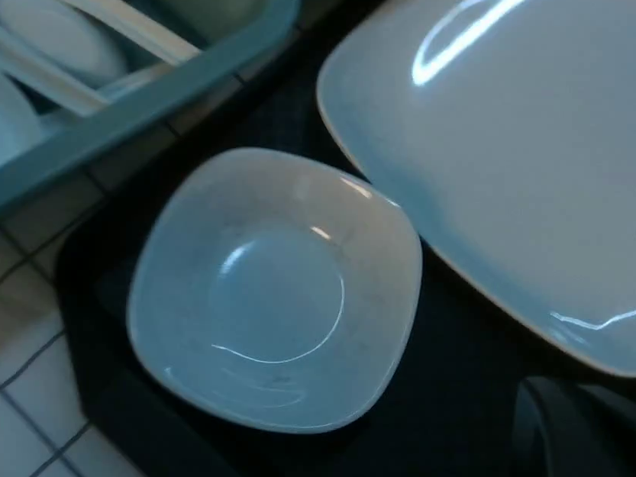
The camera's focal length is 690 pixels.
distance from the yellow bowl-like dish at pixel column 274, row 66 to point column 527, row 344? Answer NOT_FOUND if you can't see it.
NOT_FOUND
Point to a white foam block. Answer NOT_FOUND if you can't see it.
NOT_FOUND
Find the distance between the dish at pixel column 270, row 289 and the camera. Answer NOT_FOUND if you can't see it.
325 millimetres
